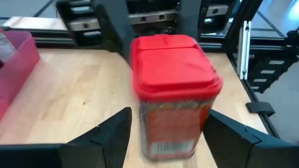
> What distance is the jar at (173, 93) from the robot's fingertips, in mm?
44
